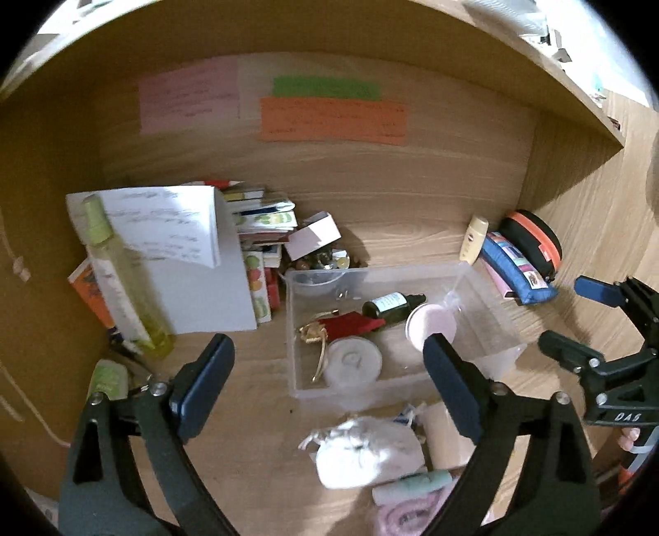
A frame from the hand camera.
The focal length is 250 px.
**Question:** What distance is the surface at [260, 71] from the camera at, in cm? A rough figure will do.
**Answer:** 24 centimeters.

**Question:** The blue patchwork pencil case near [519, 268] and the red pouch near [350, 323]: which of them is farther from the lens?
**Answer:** The blue patchwork pencil case.

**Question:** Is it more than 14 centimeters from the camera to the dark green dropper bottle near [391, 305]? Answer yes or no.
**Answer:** Yes.

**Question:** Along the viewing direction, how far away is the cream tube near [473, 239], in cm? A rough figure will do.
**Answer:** 43 centimeters.

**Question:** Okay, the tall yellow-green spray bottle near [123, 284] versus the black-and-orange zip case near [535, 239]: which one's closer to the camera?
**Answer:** The tall yellow-green spray bottle.

